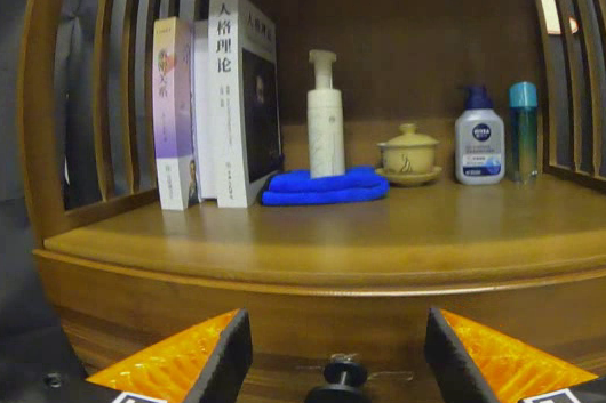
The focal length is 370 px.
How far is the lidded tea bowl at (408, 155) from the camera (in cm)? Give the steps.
Actual size ≈ 7.1 cm
Edges: (381, 156), (438, 153)
Size in pixels = √((438 - 381)² + (156 - 153)²) = 57 px
Depth = focal length × actual size / size in pixels = 370 × 7.1 / 57 = 46.1 cm
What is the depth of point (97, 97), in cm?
32.0
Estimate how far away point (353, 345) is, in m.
0.193
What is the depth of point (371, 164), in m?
0.545
